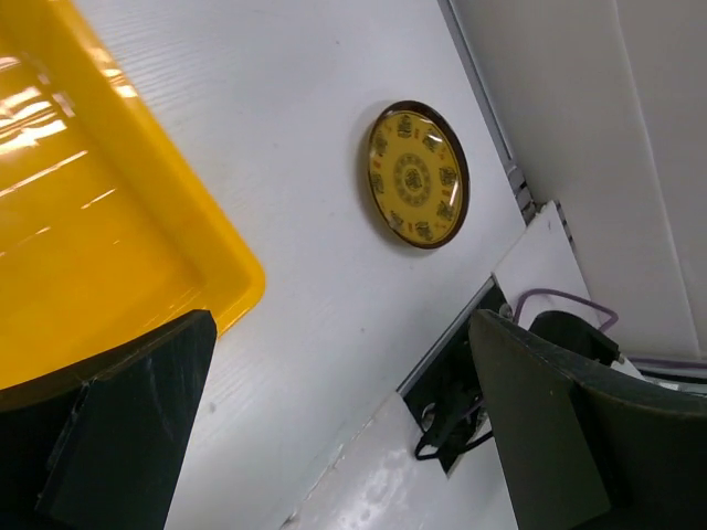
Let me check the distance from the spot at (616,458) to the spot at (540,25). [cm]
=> 57.6 cm
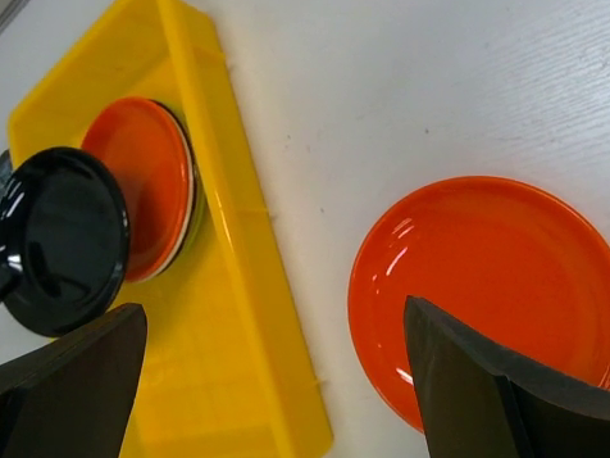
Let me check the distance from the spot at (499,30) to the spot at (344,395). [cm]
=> 24.1 cm
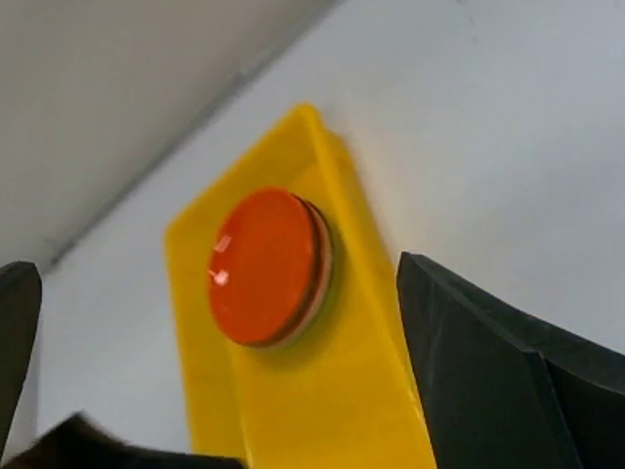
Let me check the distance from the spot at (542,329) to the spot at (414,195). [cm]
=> 47.1 cm
